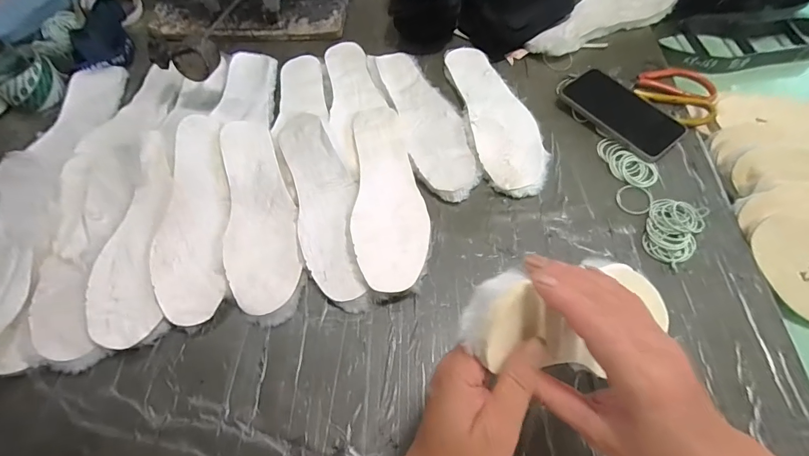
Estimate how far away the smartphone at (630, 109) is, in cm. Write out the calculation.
Opposite edges: (570, 81), (671, 148)
Physical size across the line of sight ≈ 16.4 cm
Size in pixels = √((671 - 570)² + (148 - 81)²) = 121 px
Focal length ≈ 400 px
Depth = focal length · physical size / size in pixels = 400 · 16.4 / 121 = 54.2 cm
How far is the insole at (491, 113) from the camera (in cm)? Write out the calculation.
Opposite edges: (470, 48), (529, 195)
Physical size across the line of sight ≈ 22.2 cm
Size in pixels = √((529 - 470)² + (195 - 48)²) = 158 px
Depth = focal length · physical size / size in pixels = 400 · 22.2 / 158 = 56.2 cm
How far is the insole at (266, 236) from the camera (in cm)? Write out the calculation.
Opposite edges: (247, 121), (269, 326)
Physical size across the line of sight ≈ 25.2 cm
Size in pixels = √((269 - 247)² + (326 - 121)²) = 206 px
Depth = focal length · physical size / size in pixels = 400 · 25.2 / 206 = 48.9 cm
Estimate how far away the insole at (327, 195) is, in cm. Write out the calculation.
Opposite edges: (304, 112), (346, 302)
Physical size across the line of sight ≈ 23.9 cm
Size in pixels = √((346 - 304)² + (302 - 112)²) = 195 px
Depth = focal length · physical size / size in pixels = 400 · 23.9 / 195 = 49.0 cm
